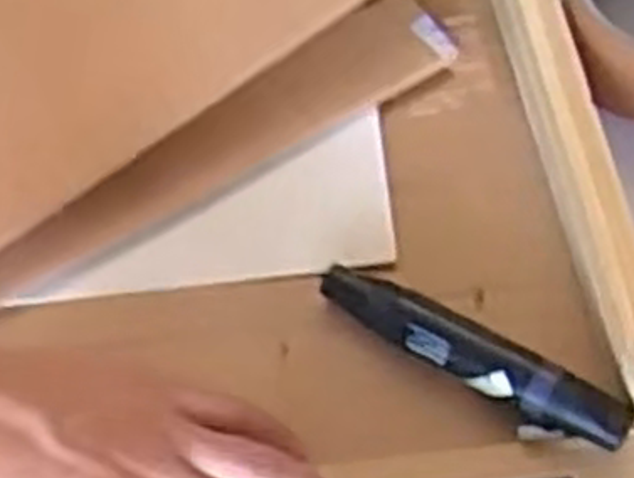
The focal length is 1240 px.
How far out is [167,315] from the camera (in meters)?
0.518

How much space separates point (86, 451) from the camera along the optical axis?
40.6 centimetres

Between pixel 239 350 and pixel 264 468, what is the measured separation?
97mm

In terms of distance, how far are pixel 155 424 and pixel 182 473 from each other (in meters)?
0.019

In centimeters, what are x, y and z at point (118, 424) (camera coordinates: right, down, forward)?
(-6.7, 6.3, 41.4)

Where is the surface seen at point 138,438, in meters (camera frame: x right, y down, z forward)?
(-0.060, 0.067, 0.413)

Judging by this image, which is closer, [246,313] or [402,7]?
[246,313]

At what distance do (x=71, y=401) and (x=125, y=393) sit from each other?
0.062ft

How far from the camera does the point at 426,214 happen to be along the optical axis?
21.22 inches

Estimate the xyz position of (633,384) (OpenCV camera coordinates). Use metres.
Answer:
(0.118, 0.054, 0.463)

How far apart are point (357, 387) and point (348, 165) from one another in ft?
0.321

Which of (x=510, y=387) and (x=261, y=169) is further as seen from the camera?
(x=261, y=169)

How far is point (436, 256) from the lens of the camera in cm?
52.8

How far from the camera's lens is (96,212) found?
20.73 inches

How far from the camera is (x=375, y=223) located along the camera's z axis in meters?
0.523

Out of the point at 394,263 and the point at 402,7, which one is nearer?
the point at 394,263

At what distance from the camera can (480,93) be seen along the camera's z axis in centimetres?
55.6

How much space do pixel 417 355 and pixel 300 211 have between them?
86 millimetres

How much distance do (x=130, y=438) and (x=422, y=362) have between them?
14.0cm

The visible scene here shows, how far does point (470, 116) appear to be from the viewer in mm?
555

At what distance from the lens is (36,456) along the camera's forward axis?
0.400 m
